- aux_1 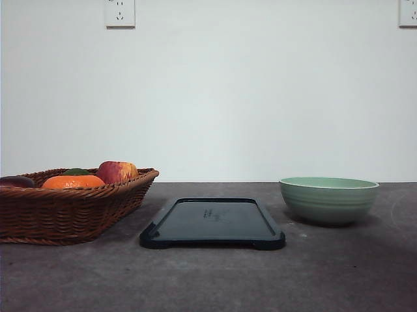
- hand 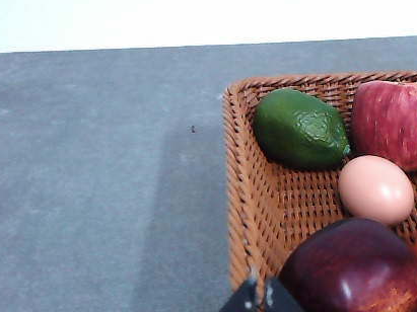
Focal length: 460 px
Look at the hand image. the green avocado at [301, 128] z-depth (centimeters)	34.6
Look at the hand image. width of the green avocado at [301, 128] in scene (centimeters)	5.8
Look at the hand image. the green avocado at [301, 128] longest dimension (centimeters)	8.2
